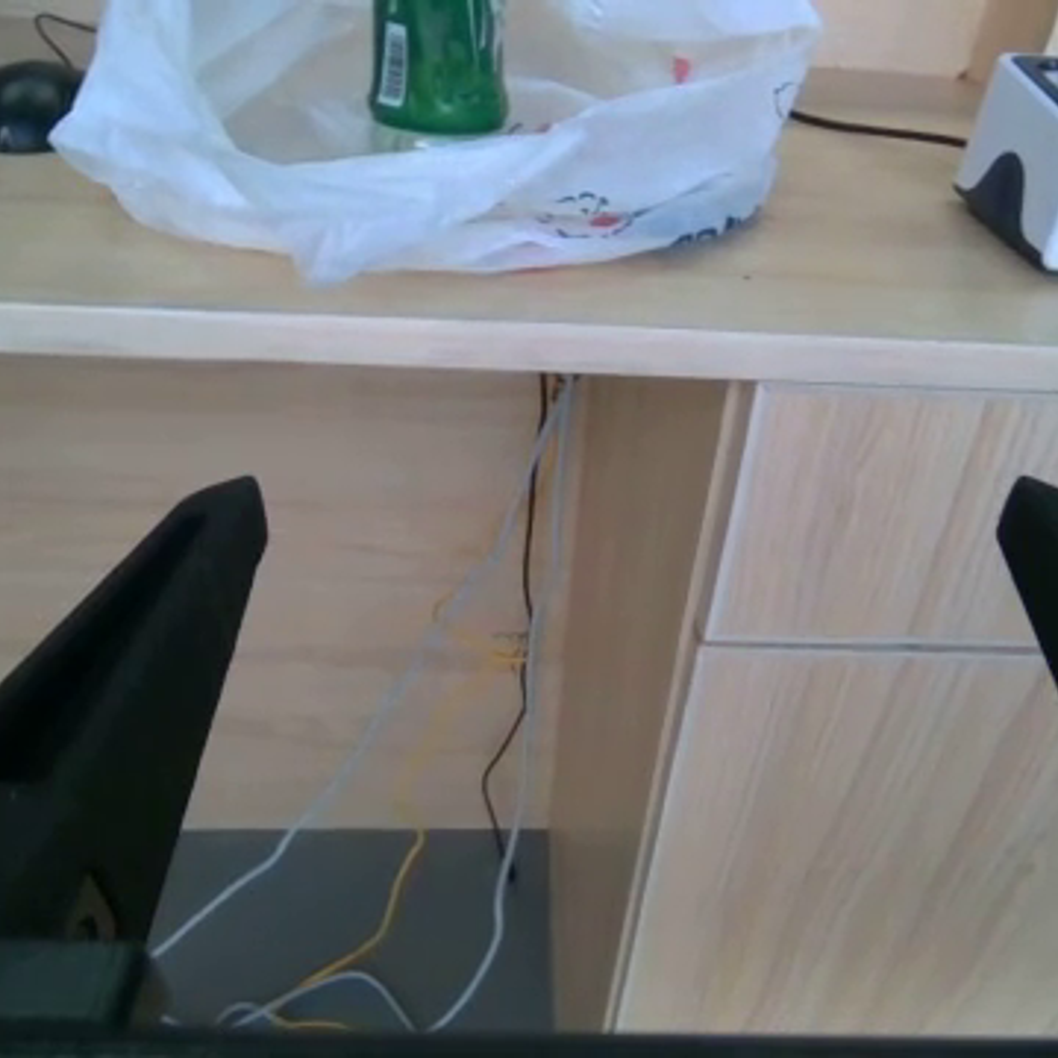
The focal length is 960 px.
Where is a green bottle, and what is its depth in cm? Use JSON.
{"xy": [436, 98], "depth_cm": 42.9}
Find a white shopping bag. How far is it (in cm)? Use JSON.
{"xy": [592, 148], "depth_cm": 34.1}
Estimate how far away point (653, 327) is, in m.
0.328
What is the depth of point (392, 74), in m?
0.430
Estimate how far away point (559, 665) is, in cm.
99.3
